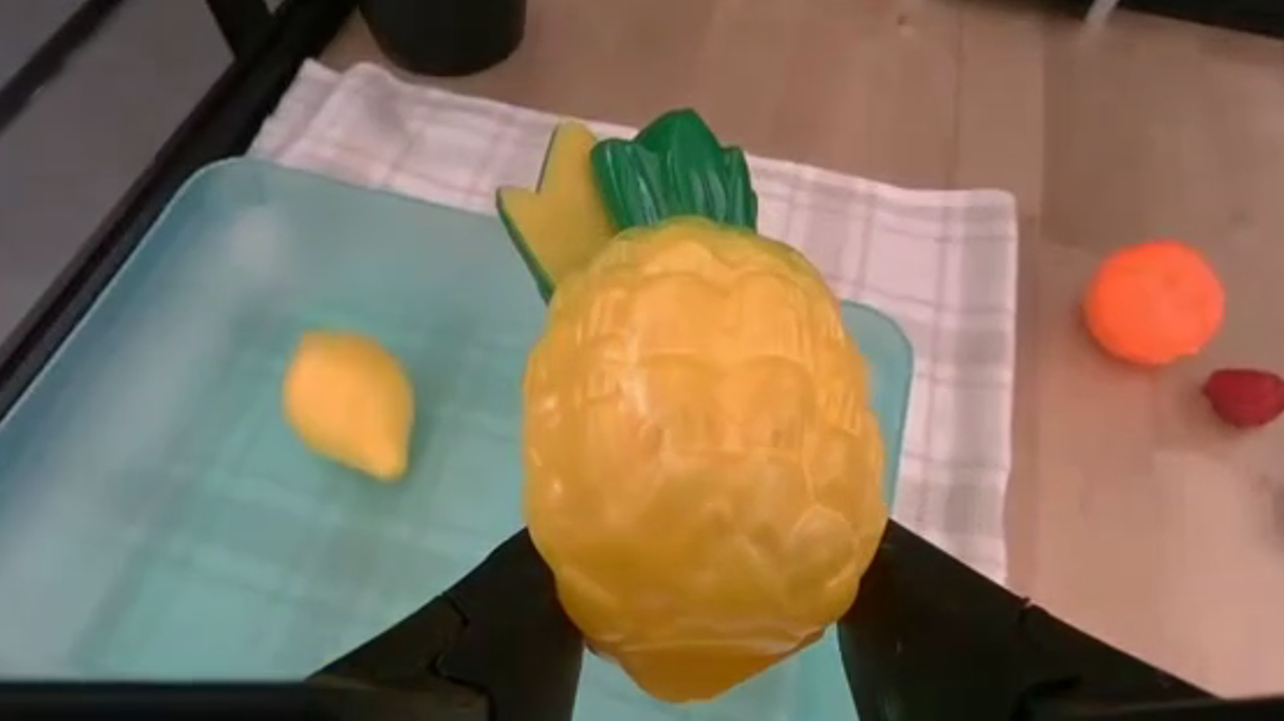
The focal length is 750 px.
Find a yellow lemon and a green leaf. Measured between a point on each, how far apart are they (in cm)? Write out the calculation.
Yellow lemon: pixel (346, 388), depth ~ 25.4 cm
Green leaf: pixel (670, 177), depth ~ 9.0 cm
Gap in the image plane ~ 10.6 cm
Depth gap = 25.4 - 9.0 = 16.4 cm
Straight-line distance = sqrt(gap in the image plane**2 + depth gap**2) = sqrt(10.6**2 + 16.4**2) = 19.5 cm
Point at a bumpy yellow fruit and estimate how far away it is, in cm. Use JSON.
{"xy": [708, 446], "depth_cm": 6.4}
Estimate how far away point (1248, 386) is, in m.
0.305
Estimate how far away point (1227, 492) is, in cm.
29.9
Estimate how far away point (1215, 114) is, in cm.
40.7
